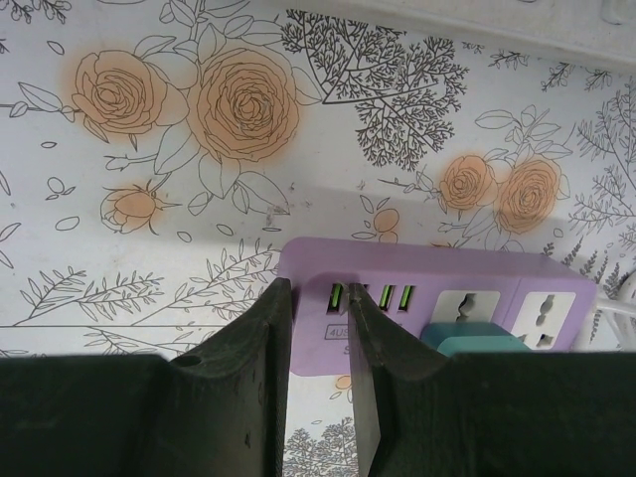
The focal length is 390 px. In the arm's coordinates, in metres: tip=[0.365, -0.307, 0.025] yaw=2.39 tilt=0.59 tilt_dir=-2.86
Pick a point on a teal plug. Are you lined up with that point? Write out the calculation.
Teal plug: at (476, 341)
Spot straight below the gripper: (317, 288)
Gap right in the image ≈ 0.061 m
Gap up in the image ≈ -0.025 m
Image right, in the arm's axes = (cos(yaw), sin(yaw)) = (cos(2.39), sin(2.39)) = (-0.731, 0.683)
Image up, in the arm's axes = (-sin(yaw), cos(yaw)) = (-0.683, -0.731)
Move = gap right × image right + gap up × image up = 0.061 × (-0.731, 0.683) + (-0.025) × (-0.683, -0.731) = (-0.028, 0.060) m
Target = tip + move = (0.365, -0.307) + (-0.028, 0.060) = (0.337, -0.247) m
Length of the move = √((-0.028)² + 0.060²) = 0.066 m
Lined up (within 0.02 m)? 0.066 ≥ 0.02, so no
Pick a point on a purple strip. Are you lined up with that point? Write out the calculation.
Purple strip: at (437, 269)
Spot straight below the gripper: (317, 288)
Gap right in the image ≈ 0.051 m
Gap up in the image ≈ 0.003 m
Image right, in the arm's axes = (cos(yaw), sin(yaw)) = (cos(2.39), sin(2.39)) = (-0.731, 0.683)
Image up, in the arm's axes = (-sin(yaw), cos(yaw)) = (-0.683, -0.731)
Move = gap right × image right + gap up × image up = 0.051 × (-0.731, 0.683) + 0.003 × (-0.683, -0.731) = (-0.039, 0.033) m
Target = tip + move = (0.365, -0.307) + (-0.039, 0.033) = (0.326, -0.274) m
Length of the move = √((-0.039)² + 0.033²) = 0.051 m
Lined up (within 0.02 m)? 0.051 ≥ 0.02, so no
